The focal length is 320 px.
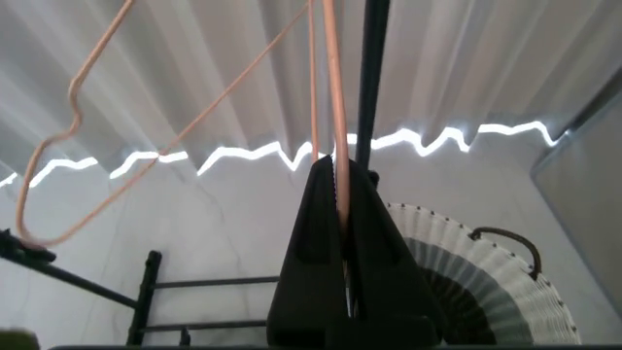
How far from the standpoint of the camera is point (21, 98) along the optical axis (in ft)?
3.602

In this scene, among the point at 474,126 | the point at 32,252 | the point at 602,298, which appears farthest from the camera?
the point at 474,126

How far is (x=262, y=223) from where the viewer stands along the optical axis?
122.2 centimetres

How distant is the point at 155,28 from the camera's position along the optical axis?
92.8 cm

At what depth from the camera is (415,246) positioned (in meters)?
0.873

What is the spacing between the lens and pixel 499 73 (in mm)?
1049

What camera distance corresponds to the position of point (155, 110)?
46.41 inches

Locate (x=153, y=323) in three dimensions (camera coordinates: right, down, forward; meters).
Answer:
(-0.530, 0.506, 1.041)

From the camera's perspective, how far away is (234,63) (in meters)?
1.032

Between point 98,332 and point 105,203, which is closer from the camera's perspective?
point 98,332

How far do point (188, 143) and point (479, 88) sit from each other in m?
1.126

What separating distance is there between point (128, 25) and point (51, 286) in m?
0.971

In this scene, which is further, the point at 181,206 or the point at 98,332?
the point at 181,206

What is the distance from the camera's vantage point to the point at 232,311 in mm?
1048

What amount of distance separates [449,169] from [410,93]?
35.9 cm

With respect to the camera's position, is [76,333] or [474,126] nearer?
[76,333]

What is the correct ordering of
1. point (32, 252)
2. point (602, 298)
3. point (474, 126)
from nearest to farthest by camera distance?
point (32, 252) < point (602, 298) < point (474, 126)

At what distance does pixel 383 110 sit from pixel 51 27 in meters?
1.126

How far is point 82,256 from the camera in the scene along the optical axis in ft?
3.897

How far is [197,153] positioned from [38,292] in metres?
0.760

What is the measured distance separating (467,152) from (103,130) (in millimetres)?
1507

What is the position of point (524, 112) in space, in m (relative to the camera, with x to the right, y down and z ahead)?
(0.841, -0.238, 1.229)

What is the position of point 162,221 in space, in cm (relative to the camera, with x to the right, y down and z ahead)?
(-59.4, 19.4, 125.4)
